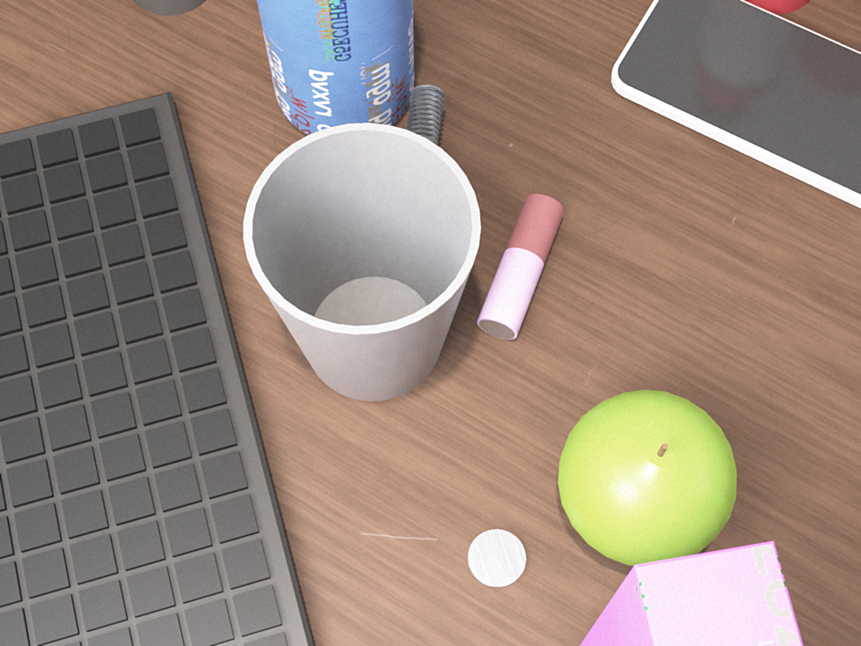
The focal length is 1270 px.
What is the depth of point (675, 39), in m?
0.61
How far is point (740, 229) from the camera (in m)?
0.58
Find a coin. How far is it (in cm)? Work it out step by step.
Location: (496, 558)
Endpoints: (476, 537), (517, 578)
Span in the image = sqrt((517 - 476)^2 + (578 - 537)^2) = 58 px
Physical span: about 2.3 cm
Depth = focal length * physical span / span in the image = 1270 * 2.3 / 58 = 50.4 cm
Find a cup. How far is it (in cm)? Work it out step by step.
Location: (364, 253)
Endpoints: (305, 138), (439, 351)
Span in the image = sqrt((439 - 305)^2 + (351 - 138)^2) = 252 px
Physical span: about 10.2 cm
Depth = focal length * physical span / span in the image = 1270 * 10.2 / 252 = 51.4 cm
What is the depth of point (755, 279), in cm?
56.8
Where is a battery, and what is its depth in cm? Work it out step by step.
Location: (521, 267)
Endpoints: (494, 336), (548, 197)
Span in the image = sqrt((548 - 494)^2 + (336 - 197)^2) = 149 px
Physical span: about 6.7 cm
Depth = focal length * physical span / span in the image = 1270 * 6.7 / 149 = 57.1 cm
